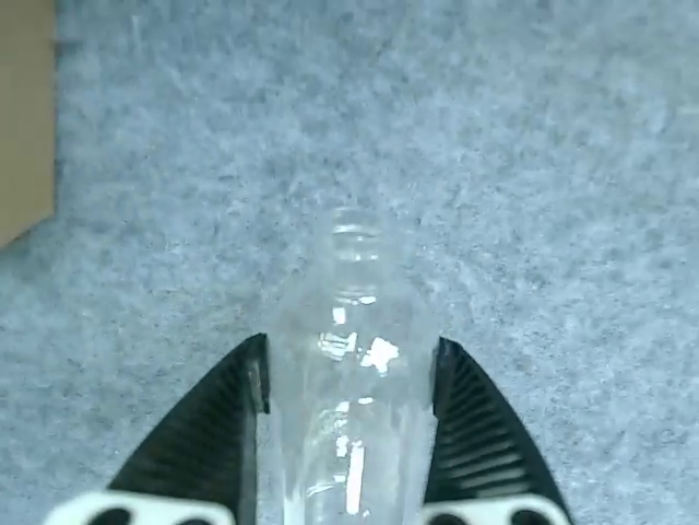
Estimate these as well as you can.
Input: Please tell me whether the cardboard box seen at (24, 121) or the point at (630, 241) is farther from the camera.
Output: point at (630, 241)
Input: What's the camera's distance to the point at (602, 486), in inches? Digits only.
Output: 8.3
Input: Please compute the straight-line distance between the cardboard box seen at (24, 121) and the point at (474, 136). Measure in inches. Digits only.
Output: 5.2
Input: At what distance from the camera does the point at (210, 255) appear, in inches? Digits only.
Output: 6.9
Input: what's the real distance the point at (602, 486) to the point at (630, 241)
Measure in inches. Digits only.
Output: 4.5
Input: Of the point at (67, 478) and the point at (474, 136), is the latter farther from the camera? (Y/N)
Output: N
